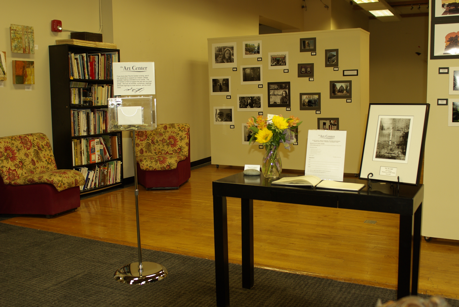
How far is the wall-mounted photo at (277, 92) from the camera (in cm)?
713.0
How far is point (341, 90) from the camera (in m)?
6.527
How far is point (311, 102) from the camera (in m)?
6.910
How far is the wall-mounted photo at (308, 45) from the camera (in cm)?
666.2
